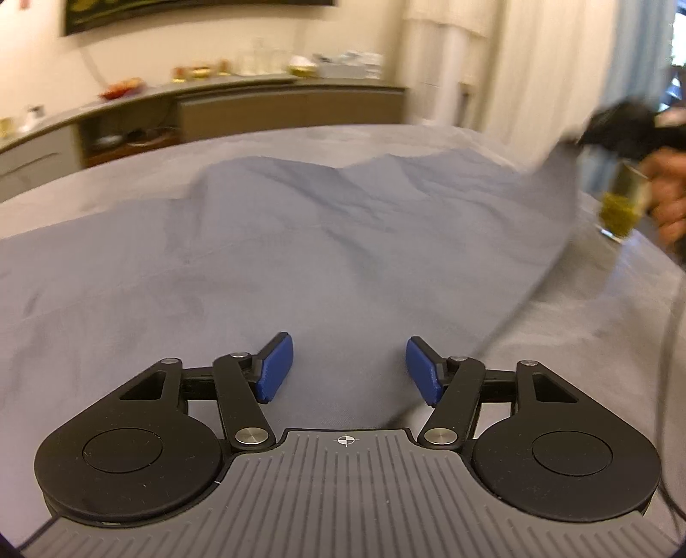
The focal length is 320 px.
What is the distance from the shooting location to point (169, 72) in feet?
3.953

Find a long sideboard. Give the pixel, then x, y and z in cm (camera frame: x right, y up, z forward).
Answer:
(257, 107), at (-41.5, 73.4, 125.9)

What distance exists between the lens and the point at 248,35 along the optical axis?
1289 mm

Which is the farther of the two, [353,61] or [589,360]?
[353,61]

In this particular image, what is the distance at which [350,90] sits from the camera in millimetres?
1431

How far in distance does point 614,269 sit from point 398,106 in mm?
1649

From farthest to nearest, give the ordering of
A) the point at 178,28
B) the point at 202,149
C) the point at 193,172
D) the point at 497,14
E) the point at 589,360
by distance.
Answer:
the point at 497,14 → the point at 178,28 → the point at 202,149 → the point at 193,172 → the point at 589,360

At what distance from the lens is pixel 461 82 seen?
162.6 cm

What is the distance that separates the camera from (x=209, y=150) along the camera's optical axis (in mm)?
390

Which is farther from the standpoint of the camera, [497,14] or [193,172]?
[497,14]

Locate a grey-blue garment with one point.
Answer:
[300,223]

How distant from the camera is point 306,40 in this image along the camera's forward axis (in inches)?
57.48

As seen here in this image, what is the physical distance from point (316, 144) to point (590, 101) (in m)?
1.605

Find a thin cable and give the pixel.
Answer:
[669,344]

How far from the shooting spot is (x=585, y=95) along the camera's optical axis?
3.694ft

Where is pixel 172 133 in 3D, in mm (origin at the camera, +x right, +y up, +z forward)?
(-820, 635, 1208)

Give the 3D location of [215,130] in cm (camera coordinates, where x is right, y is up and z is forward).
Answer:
(-59.3, 62.2, 122.0)

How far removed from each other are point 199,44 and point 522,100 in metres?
1.789

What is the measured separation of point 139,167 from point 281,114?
115.1 centimetres

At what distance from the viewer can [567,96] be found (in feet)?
3.991
